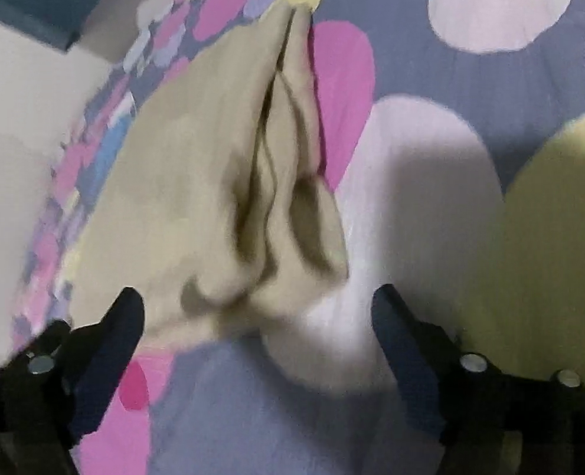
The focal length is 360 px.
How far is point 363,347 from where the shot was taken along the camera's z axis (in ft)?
0.38

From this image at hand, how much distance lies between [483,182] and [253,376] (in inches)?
4.54

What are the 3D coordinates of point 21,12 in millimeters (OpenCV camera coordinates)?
(-512, -417, 446)

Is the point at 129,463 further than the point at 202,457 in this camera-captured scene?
Yes

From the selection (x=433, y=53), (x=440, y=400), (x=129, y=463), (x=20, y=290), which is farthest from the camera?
(x=20, y=290)

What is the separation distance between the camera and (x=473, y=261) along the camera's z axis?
101 mm

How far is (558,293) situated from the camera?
7.8cm

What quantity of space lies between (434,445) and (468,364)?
0.106ft

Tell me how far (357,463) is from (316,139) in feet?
0.45

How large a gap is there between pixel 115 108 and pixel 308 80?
535 millimetres

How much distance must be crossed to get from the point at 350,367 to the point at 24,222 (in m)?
1.25

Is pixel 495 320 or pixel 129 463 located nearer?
pixel 495 320

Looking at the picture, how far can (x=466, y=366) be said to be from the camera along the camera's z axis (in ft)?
0.24

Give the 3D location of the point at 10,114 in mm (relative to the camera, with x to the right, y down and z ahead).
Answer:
(-916, -379, 873)

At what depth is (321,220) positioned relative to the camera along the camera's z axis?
5.79 inches

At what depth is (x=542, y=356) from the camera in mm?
76

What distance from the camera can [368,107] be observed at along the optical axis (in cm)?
15.8

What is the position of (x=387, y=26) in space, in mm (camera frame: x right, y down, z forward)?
(54, -111, 167)

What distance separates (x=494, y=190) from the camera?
10.3 cm

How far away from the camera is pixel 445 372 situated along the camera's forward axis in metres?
0.07

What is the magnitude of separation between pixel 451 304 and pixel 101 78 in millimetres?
995

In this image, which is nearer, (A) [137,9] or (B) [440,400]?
(B) [440,400]

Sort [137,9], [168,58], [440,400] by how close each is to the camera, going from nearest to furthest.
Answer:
[440,400], [168,58], [137,9]
